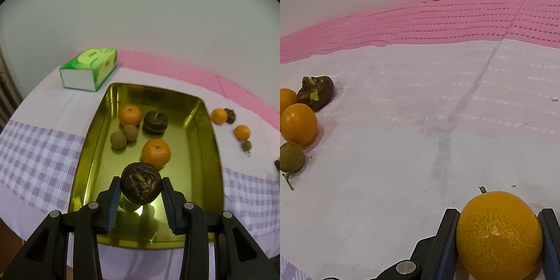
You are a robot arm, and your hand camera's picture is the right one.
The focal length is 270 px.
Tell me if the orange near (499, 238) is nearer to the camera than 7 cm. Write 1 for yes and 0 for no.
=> 0
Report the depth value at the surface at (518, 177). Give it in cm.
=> It's 14.8 cm away.
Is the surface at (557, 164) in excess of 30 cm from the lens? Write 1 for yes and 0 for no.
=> 0
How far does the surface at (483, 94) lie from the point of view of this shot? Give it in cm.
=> Looks like 20.8 cm.
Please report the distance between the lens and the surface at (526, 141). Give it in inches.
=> Around 6.4 in.
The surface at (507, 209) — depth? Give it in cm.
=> Roughly 9.7 cm from the viewpoint.
